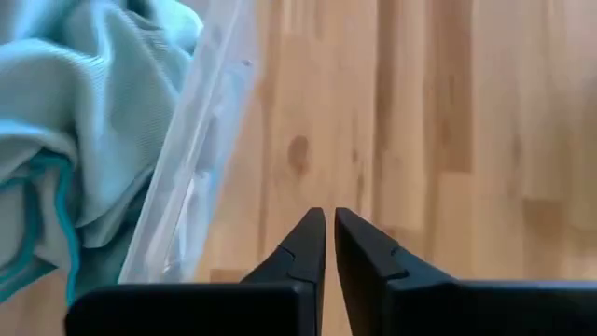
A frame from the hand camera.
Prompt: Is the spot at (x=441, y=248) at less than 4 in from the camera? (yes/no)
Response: no

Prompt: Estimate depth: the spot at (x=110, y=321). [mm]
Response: 35 mm

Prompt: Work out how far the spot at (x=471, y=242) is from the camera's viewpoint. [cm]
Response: 26.1 cm

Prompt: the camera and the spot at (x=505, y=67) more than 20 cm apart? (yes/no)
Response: yes

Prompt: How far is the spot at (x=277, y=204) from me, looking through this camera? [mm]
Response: 258 mm

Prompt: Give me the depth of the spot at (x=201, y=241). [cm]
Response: 25.0 cm

